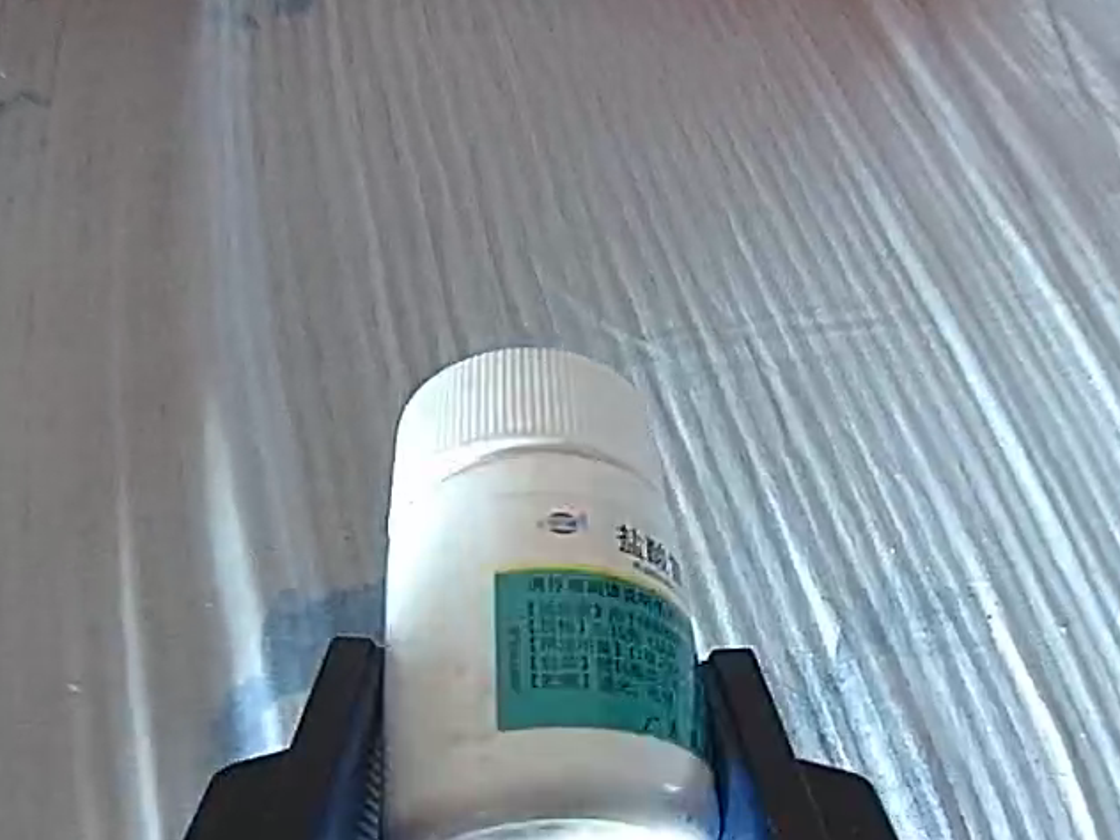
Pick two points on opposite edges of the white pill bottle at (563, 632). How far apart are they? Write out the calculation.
Actual span ≈ 3.1 cm
Edges: (385, 631), (691, 633)
Span in the image = √((691 - 385)² + (633 - 631)²) = 306 px
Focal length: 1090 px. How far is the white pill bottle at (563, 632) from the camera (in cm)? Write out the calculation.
Depth = focal length · actual span / span in the image = 1090 · 3.1 / 306 = 11.0 cm
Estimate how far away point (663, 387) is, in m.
0.306
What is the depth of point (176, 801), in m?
0.220
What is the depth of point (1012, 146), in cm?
40.3
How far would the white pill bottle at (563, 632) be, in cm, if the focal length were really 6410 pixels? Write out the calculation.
Depth = focal length · actual span / span in the image = 6410 · 3.1 / 306 = 64.9 cm
